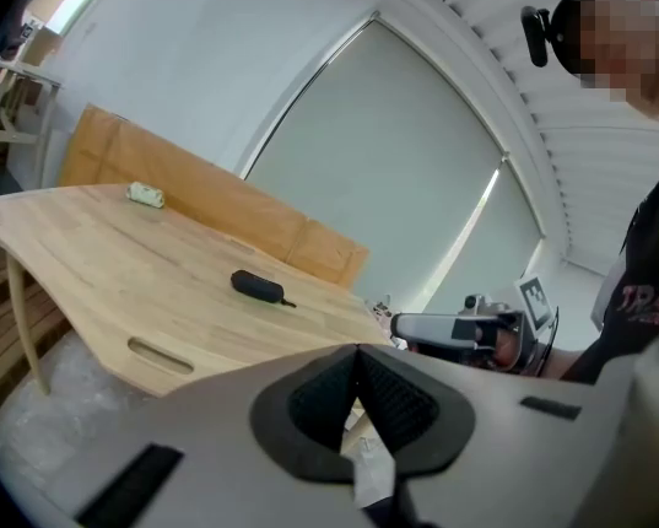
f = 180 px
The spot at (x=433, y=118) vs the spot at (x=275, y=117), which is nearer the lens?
spot at (x=275, y=117)

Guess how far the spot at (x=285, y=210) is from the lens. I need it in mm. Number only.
876

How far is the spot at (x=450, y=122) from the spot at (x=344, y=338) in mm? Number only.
1704

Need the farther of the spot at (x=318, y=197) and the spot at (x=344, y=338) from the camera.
spot at (x=318, y=197)

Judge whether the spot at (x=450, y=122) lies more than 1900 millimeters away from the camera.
no

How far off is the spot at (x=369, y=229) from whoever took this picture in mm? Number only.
1247

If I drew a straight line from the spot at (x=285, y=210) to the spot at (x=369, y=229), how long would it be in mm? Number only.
620

